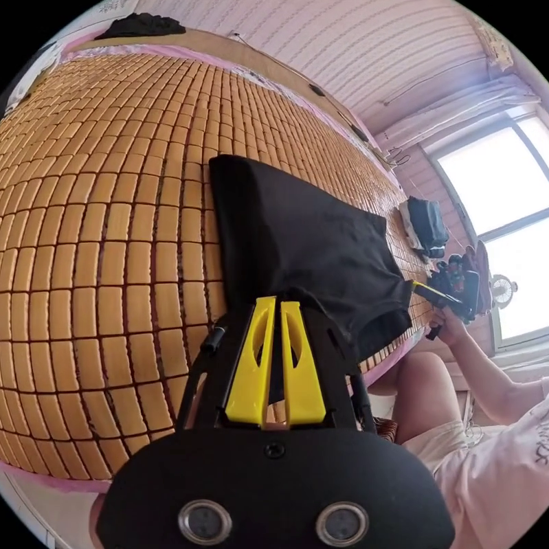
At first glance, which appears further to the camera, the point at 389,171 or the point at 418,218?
the point at 389,171

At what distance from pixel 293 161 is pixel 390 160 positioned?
1.170 m

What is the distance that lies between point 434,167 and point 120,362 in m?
2.371

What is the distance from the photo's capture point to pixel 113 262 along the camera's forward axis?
13.0cm

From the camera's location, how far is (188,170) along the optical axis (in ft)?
0.665

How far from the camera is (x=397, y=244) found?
0.592m

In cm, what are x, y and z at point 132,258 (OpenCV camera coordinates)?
(-12.1, -1.7, 14.2)

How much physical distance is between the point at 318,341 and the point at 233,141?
1.046ft

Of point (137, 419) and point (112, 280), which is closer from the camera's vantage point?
point (137, 419)

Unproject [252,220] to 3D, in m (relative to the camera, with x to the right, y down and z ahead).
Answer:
(-0.023, -0.057, 0.201)

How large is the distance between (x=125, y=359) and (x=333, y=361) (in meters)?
0.148

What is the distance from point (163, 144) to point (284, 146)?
253 millimetres

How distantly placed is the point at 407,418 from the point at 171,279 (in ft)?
1.855

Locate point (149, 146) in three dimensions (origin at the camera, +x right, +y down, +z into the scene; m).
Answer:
(-0.152, -0.161, 0.182)

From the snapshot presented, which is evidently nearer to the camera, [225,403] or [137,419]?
[225,403]

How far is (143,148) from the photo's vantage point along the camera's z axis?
0.176 metres

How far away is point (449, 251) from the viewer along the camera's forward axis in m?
1.257

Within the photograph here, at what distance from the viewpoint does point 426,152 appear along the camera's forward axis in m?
1.379

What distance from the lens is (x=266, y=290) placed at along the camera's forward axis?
0.608ft

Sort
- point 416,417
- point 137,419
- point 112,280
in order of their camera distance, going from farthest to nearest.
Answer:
point 416,417 → point 112,280 → point 137,419

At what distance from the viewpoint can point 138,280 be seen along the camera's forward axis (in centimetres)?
13.9

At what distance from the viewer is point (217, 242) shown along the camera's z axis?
0.194 meters

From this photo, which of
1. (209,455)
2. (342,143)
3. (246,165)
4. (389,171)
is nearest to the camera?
(209,455)
